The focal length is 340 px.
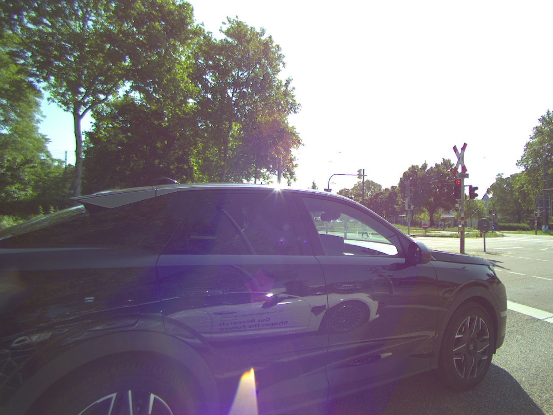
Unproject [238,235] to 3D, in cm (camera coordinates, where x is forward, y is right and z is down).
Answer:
(321, -35, 25)

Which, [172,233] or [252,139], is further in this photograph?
[252,139]

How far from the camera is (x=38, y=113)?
2067 centimetres

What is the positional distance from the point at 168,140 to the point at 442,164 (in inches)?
2154

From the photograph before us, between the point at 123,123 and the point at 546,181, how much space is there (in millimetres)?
55018

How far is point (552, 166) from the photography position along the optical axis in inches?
1873

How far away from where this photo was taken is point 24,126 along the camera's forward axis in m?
21.8

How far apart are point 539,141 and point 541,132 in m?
1.38

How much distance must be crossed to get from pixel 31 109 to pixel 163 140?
10642mm

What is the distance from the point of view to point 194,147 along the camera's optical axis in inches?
1041

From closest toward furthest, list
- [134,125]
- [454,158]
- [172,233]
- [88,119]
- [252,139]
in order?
[172,233] → [454,158] → [88,119] → [252,139] → [134,125]

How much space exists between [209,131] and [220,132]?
2.02ft

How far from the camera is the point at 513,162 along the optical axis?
55.6 meters

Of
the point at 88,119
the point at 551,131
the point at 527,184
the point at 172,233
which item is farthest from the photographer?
the point at 527,184

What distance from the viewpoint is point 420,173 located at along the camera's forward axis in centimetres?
6096

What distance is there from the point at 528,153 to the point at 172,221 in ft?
209

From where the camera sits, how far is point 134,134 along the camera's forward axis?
25.0 meters

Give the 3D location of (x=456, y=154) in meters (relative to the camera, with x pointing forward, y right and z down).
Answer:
(14.36, 7.74, -2.19)

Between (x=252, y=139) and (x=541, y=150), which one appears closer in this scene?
(x=252, y=139)

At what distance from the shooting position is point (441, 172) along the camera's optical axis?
203 ft

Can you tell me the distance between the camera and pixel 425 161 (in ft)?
207

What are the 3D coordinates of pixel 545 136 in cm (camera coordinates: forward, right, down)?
(4972, 4027, -1027)

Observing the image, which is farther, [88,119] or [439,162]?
[439,162]
